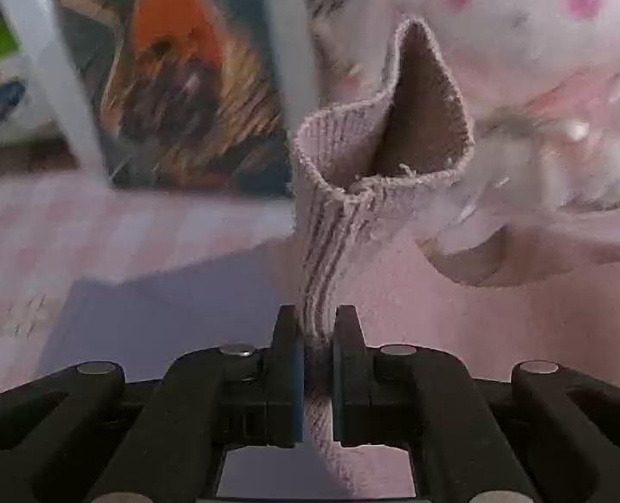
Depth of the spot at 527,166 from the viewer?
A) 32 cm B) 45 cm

A

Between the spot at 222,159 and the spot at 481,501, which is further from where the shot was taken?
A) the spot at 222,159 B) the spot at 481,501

A

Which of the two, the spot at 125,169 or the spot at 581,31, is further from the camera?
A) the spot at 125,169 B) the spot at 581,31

A

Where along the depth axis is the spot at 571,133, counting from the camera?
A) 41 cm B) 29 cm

B

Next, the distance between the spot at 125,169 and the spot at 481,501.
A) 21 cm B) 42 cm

B

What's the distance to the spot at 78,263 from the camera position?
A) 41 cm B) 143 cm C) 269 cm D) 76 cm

A

